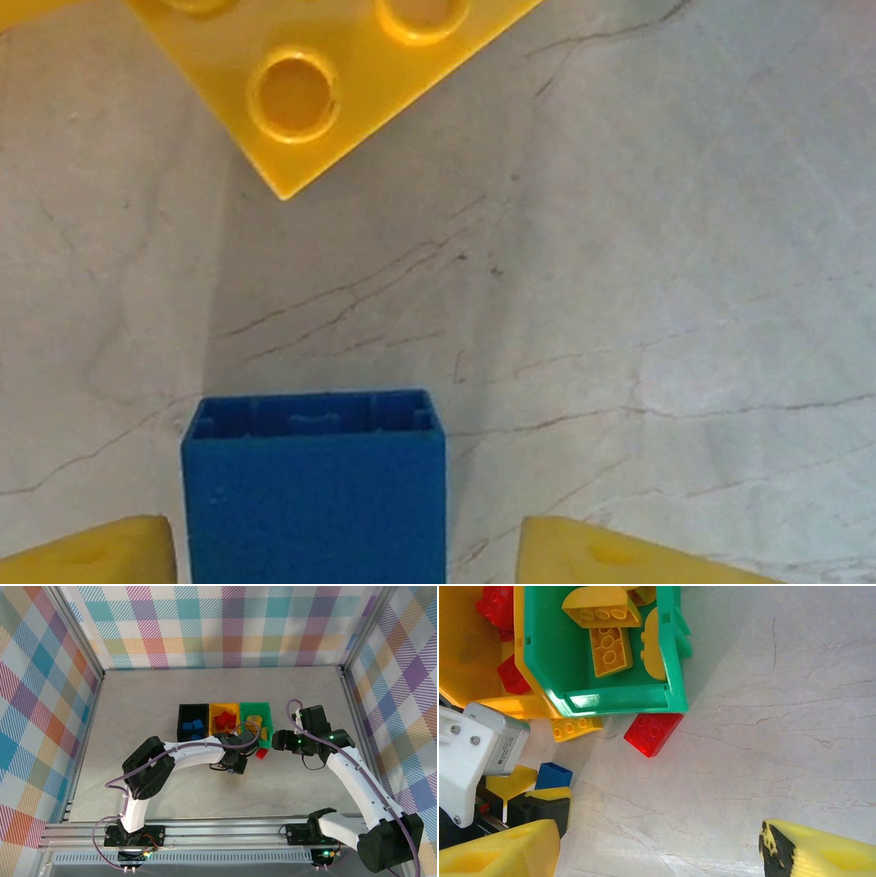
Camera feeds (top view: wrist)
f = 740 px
The sideways and vertical offset from the gripper's axis to the flat yellow brick at pixel (389, 10) is 0 centimeters right and 6 centimeters up.
